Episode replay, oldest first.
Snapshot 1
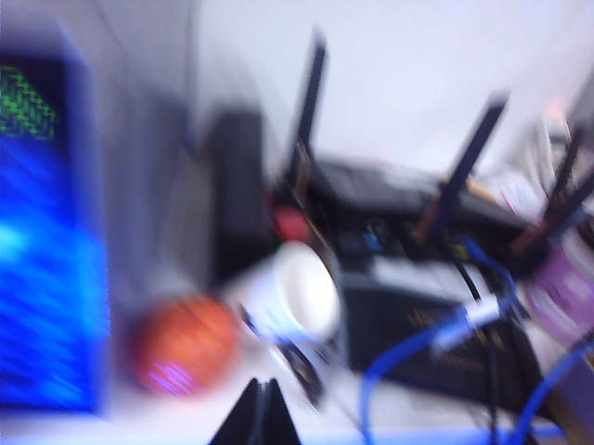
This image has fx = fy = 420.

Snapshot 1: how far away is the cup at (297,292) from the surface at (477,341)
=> The cup at (297,292) lies at a distance from the surface at (477,341) of about 0.169 m.
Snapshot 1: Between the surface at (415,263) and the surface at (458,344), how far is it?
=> Going straight from the surface at (458,344) to the surface at (415,263) covers 0.092 m.
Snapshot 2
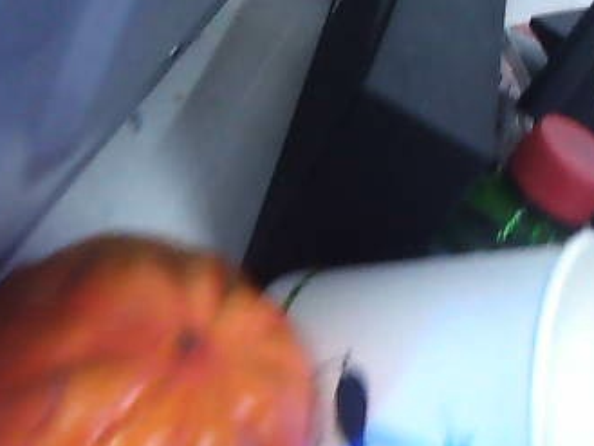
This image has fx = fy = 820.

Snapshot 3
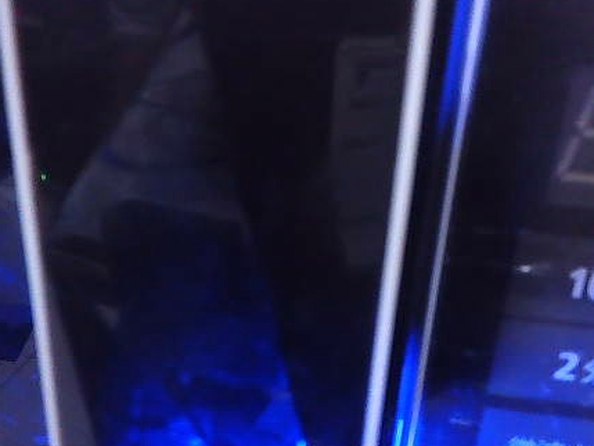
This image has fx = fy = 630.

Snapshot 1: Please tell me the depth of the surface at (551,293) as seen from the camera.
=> The depth of the surface at (551,293) is 0.444 m.
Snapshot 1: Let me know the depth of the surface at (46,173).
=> Looking through the camera, the surface at (46,173) is about 0.164 m away.
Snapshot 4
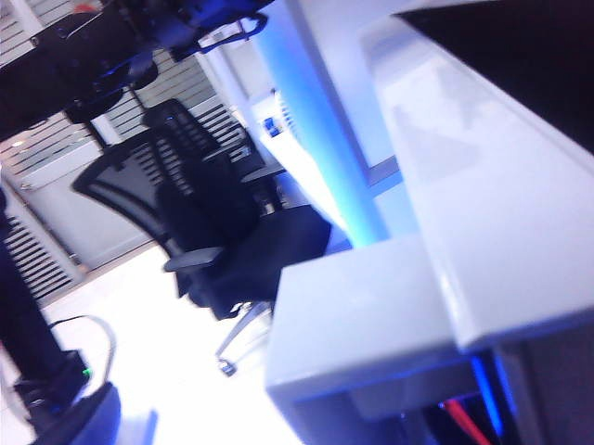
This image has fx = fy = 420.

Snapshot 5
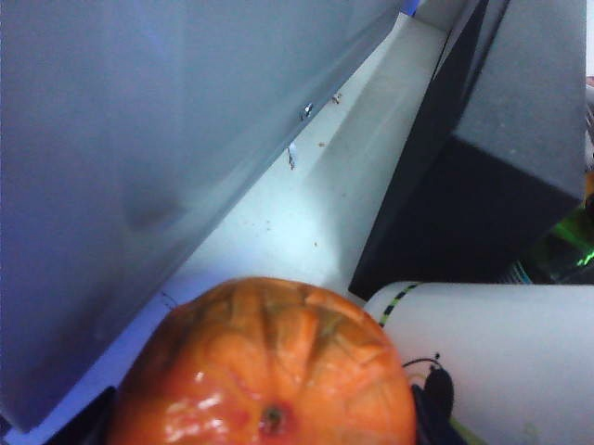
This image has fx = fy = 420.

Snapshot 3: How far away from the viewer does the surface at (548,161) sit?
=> From the lens, the surface at (548,161) is about 0.088 m away.
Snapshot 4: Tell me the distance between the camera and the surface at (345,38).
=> The surface at (345,38) is at a depth of 0.489 m.
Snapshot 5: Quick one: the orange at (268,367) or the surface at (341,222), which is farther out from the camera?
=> Of the pair the surface at (341,222) and the orange at (268,367), the one farther out is the surface at (341,222).
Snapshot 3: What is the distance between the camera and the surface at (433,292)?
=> The estimated depth of the surface at (433,292) from the camera is 0.097 m.
